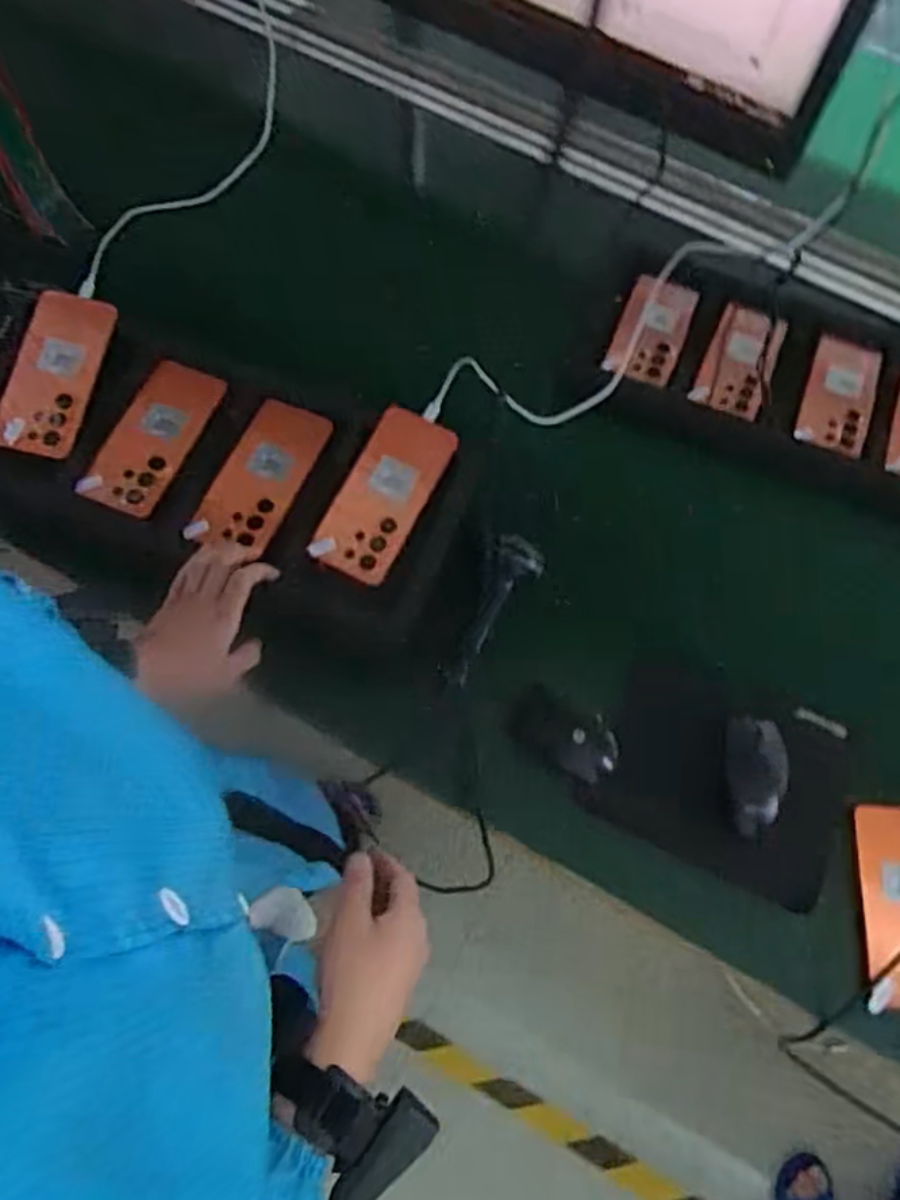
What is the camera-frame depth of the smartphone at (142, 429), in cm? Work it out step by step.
Edges: (195, 370), (108, 508)
Actual size parallel to the image plane: about 16.0 cm
Size in pixels = sqrt((195 - 108)^2 + (508 - 370)^2) = 163 px
Focal length: about 830 px
Distance from the camera = focal length * actual size / size in pixels = 830 * 16.0 / 163 = 81.5 cm
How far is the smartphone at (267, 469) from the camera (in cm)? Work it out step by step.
Edges: (287, 403), (202, 543)
Actual size parallel to the image plane: about 15.6 cm
Size in pixels = sqrt((287 - 202)^2 + (543 - 403)^2) = 164 px
Distance from the camera = focal length * actual size / size in pixels = 830 * 15.6 / 164 = 79.0 cm
